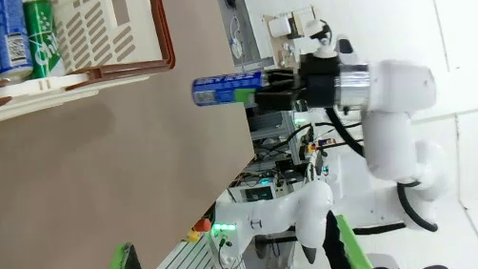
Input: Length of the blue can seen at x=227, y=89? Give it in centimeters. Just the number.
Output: 12.6
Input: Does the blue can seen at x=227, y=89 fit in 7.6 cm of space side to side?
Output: yep
